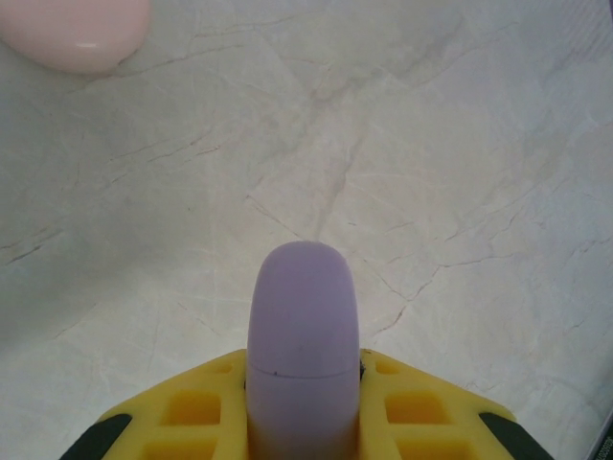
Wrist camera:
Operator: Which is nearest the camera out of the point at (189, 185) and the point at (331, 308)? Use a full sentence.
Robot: Between the point at (189, 185) and the point at (331, 308), the lens is nearest to the point at (331, 308).
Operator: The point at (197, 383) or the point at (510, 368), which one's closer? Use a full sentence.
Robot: Of the two, the point at (510, 368) and the point at (197, 383), the one nearest the camera is the point at (197, 383).
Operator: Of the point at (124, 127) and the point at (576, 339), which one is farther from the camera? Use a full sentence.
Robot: In this photo, of the point at (576, 339) and the point at (124, 127), the more distant one is the point at (576, 339).
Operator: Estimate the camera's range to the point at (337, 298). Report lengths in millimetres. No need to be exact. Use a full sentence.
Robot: Looking through the camera, the point at (337, 298) is about 65 millimetres away.
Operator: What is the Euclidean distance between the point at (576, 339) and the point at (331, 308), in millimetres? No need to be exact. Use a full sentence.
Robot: distance from the point at (576, 339) to the point at (331, 308) is roughly 385 millimetres
